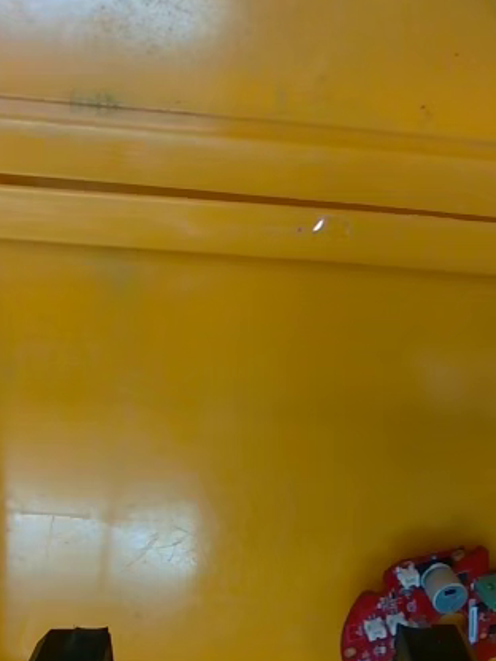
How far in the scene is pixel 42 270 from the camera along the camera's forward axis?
248mm

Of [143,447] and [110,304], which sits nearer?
[110,304]

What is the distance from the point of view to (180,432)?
269 millimetres

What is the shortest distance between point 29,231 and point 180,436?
122mm

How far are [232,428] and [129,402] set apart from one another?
1.78 inches

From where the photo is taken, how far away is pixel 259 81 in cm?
22.5

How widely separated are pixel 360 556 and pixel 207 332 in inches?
5.14

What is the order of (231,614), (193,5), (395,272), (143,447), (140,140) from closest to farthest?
(140,140) → (193,5) → (395,272) → (143,447) → (231,614)

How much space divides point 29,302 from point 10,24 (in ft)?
0.33

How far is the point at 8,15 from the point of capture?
21.9 cm

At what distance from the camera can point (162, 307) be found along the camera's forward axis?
0.25 metres

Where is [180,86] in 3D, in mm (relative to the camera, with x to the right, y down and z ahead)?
(-24, -87, 226)

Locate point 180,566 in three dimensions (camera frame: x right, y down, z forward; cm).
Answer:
(-3.2, 11.2, 29.1)

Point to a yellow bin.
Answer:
(274, 367)

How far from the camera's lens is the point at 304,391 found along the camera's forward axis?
26.2cm

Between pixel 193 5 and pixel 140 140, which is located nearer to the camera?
pixel 140 140

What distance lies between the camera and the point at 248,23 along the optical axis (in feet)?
0.72

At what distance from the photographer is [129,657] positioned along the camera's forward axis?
30.9cm
